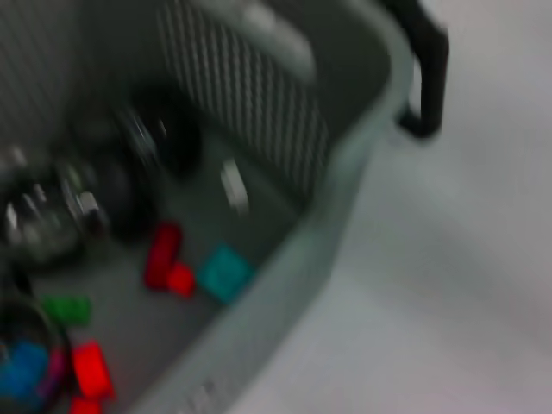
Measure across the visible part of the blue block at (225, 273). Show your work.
Actual span ≈ 3.3 cm
Opposite edges: (211, 292), (239, 255)
Apparent span = √((239 − 211)² + (292 − 255)²) = 46 px
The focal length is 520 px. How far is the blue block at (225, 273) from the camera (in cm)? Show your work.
Depth = focal length × actual span ÷ apparent span = 520 × 3.3 ÷ 46 = 37.3 cm
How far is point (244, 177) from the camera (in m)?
0.424
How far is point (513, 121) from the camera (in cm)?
45.5
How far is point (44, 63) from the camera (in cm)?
37.7
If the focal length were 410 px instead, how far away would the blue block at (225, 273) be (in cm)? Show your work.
Depth = focal length × actual span ÷ apparent span = 410 × 3.3 ÷ 46 = 29.4 cm
